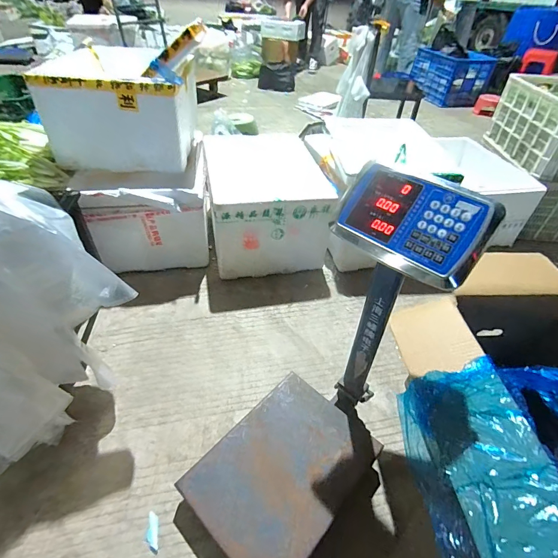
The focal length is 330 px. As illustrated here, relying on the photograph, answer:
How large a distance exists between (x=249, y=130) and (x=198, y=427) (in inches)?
74.53

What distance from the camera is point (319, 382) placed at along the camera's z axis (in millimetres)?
1039

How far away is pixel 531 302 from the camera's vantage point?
0.90 m

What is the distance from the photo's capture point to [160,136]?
1153mm

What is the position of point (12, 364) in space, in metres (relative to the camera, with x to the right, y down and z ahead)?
(-0.571, 0.183, 0.719)

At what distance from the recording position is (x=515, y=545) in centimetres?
47.6

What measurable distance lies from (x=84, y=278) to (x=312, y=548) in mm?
728

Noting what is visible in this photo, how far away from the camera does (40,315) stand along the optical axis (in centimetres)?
74.0

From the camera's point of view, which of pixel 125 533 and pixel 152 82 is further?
pixel 152 82

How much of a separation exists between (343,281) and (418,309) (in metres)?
0.67

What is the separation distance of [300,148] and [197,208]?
0.62 meters

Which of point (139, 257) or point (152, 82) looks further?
point (139, 257)

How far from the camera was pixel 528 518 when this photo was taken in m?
0.49

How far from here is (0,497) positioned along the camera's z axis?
2.704 feet

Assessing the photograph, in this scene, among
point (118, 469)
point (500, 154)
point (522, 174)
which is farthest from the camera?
point (500, 154)

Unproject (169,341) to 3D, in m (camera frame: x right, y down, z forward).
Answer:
(-0.375, 0.215, 1.149)

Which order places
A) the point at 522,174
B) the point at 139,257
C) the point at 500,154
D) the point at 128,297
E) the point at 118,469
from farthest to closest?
1. the point at 500,154
2. the point at 522,174
3. the point at 139,257
4. the point at 118,469
5. the point at 128,297

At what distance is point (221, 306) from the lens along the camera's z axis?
4.176 ft

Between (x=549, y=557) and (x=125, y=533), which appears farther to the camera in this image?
(x=125, y=533)

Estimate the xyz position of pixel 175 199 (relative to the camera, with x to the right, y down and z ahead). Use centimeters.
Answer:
(-36.5, -27.9, 117.8)

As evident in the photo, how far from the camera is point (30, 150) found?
1.16 m

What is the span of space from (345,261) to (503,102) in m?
1.26

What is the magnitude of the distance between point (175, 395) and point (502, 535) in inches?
32.77
